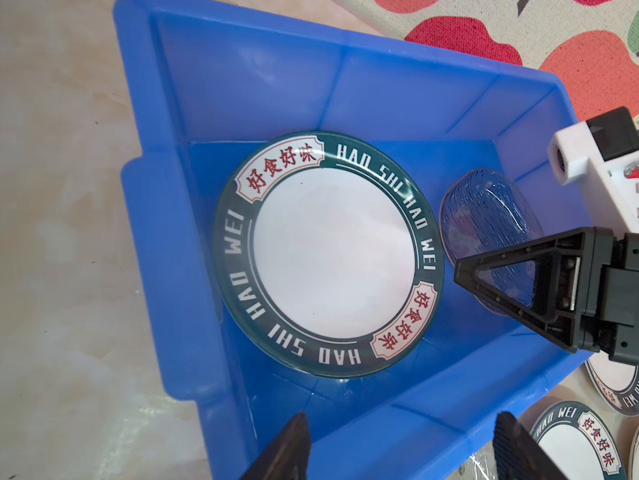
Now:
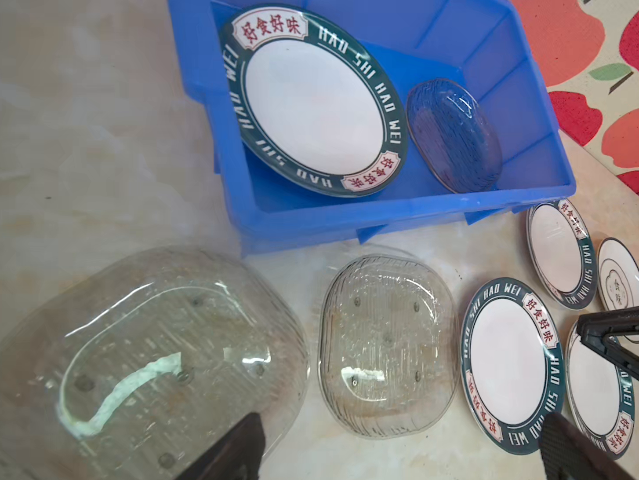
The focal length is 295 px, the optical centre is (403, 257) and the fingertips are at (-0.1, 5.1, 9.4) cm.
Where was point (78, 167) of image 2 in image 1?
[51, 418]
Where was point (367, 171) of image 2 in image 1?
[399, 317]
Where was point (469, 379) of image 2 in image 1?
out of view
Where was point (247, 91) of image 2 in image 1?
[256, 261]
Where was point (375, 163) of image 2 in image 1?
[408, 302]
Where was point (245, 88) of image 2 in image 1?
[253, 258]
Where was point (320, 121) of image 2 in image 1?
[342, 267]
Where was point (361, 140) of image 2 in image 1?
[391, 277]
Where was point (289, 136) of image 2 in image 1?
[306, 304]
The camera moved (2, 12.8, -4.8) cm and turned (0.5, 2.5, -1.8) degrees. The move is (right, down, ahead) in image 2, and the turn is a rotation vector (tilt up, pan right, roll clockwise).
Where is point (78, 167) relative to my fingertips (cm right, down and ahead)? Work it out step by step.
Match in image 1: (51, 418)
Lens distortion: small
Without the rotation = (51, 418) rotated by (-0.5, -2.5, 1.8) degrees = (11, 419)
Parallax in y = 419 − 167 = 252 px
Pixels from centre = 419 − 257 = 162 px
Depth = (focal length × move down − pixels from centre × move ahead) ÷ parallax = (295 × 12.8 − 162 × (-4.8)) ÷ 252 = (3776 − (-777.6)) ÷ 252 = 4553.6 ÷ 252 = 18.1 cm
Right of the camera ≈ -20.0 cm
Down from the camera ≈ -5.1 cm
From the fingertips = (right, down, depth) − fingertips = (-20.0, -5.1, 18.1) − (-0.1, 5.1, 9.4) = (-19.9, -10.2, 8.7) cm
Would closing now pinch that exact spot? no
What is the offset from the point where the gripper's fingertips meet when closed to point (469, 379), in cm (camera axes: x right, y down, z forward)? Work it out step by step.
Match in image 1: out of view, so can't triangulate
Depth by eye ≈ 30.5 cm
Right of the camera ≈ 6.8 cm
Down from the camera ≈ 11.8 cm
From the fingertips = (right, down, depth) − fingertips = (6.8, 11.8, 30.5) − (-0.1, 5.1, 9.4) = (6.9, 6.7, 21.1) cm
Would closing now pinch that exact spot? no
